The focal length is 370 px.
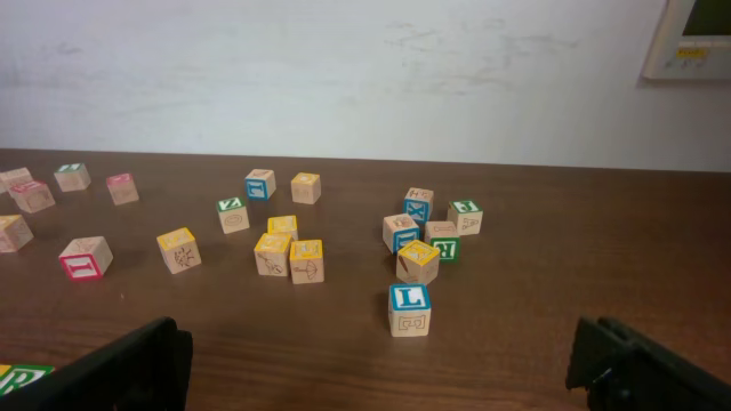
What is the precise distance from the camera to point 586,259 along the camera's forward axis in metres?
0.393

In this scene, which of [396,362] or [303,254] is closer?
[396,362]

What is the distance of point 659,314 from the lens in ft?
1.069

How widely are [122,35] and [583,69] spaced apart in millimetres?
694

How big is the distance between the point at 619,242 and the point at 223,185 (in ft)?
1.716

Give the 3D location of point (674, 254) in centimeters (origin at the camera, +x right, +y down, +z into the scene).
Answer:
(34.3, 5.5, 40.3)

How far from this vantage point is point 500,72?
54.3 centimetres

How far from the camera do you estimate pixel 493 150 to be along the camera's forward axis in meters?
0.601

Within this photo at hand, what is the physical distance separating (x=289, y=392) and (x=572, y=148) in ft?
1.810

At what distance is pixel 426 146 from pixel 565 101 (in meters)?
0.216

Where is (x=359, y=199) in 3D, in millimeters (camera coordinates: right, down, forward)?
(-4, -7, 511)

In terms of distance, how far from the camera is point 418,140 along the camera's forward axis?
60.6 centimetres

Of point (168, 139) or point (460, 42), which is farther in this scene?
point (168, 139)

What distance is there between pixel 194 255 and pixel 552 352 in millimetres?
344

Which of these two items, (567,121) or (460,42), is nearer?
(460,42)

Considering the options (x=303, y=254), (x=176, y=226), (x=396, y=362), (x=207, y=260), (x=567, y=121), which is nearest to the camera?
(x=396, y=362)

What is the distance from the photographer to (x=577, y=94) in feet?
1.791

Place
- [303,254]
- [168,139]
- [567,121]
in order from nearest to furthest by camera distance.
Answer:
1. [303,254]
2. [567,121]
3. [168,139]

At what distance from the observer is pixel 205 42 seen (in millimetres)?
563

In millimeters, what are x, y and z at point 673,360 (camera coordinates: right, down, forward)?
(55, 28, 65)

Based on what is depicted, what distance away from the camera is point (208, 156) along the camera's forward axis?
0.644 m

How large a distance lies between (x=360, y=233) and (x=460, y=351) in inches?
7.27

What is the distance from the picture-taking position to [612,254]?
403mm
